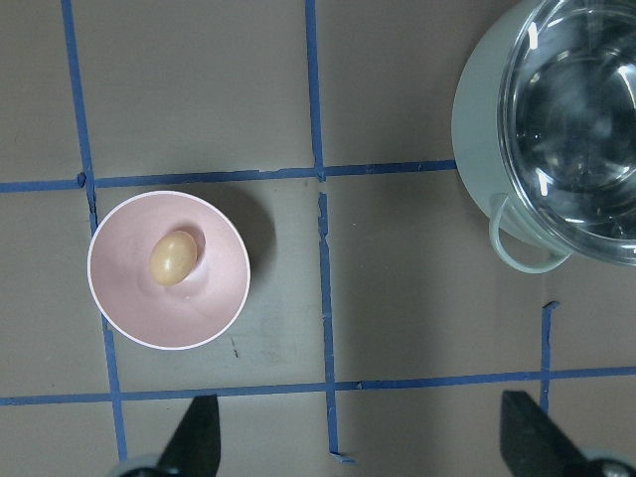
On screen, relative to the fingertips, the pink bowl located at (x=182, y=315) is higher.
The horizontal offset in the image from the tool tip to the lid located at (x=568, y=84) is 21 cm right.
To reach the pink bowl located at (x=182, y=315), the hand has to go left.
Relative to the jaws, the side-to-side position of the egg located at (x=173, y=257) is 16 cm left.
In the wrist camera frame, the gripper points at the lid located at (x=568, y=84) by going up.
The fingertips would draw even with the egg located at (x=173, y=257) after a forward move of 29 cm.
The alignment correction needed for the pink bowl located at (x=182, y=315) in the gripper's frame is 16 cm left and 5 cm down.
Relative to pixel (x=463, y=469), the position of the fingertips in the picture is higher.
